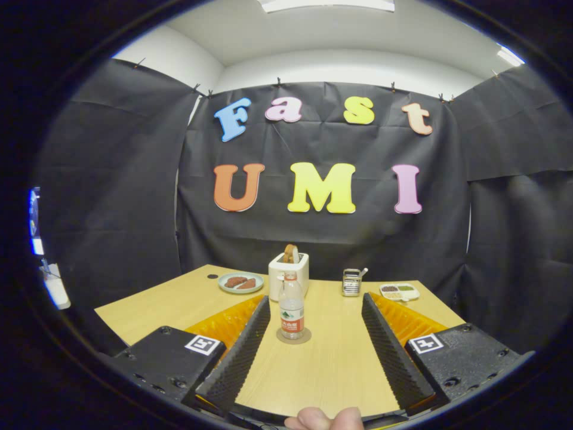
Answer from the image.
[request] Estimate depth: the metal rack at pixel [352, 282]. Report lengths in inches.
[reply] 27.5
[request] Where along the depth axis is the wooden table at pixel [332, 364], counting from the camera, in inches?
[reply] 12.3
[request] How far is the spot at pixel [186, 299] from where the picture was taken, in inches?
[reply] 25.3
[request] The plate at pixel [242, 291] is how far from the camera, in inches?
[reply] 28.3
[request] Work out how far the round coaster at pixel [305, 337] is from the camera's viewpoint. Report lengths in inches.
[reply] 17.3
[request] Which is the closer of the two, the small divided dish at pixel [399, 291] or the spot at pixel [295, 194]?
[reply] small divided dish at pixel [399, 291]
